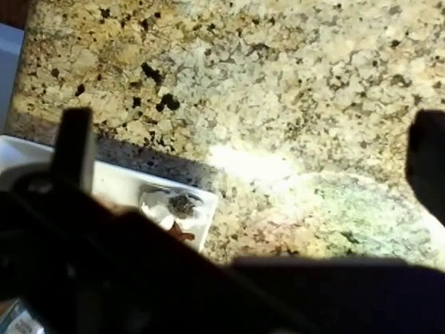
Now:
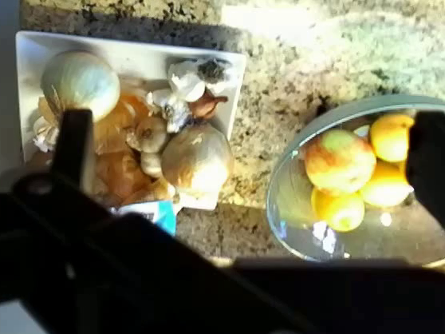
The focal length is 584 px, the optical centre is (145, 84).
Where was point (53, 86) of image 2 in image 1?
hidden
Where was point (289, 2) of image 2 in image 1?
[266, 150]
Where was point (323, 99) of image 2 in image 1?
[291, 252]
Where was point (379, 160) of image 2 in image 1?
hidden
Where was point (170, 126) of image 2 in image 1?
hidden
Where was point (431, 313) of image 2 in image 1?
on the gripper
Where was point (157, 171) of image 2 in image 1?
hidden
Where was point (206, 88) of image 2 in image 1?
[175, 222]
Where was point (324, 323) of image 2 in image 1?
on the gripper
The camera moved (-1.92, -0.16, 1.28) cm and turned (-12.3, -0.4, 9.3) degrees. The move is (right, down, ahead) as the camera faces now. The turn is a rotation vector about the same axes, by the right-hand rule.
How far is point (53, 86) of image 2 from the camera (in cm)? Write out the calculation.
Same point in image 1: hidden, so can't triangulate
Estimated depth ≈ 67.5 cm
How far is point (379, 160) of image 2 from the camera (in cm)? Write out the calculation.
Same point in image 1: hidden, so can't triangulate
Estimated depth ≈ 75.8 cm
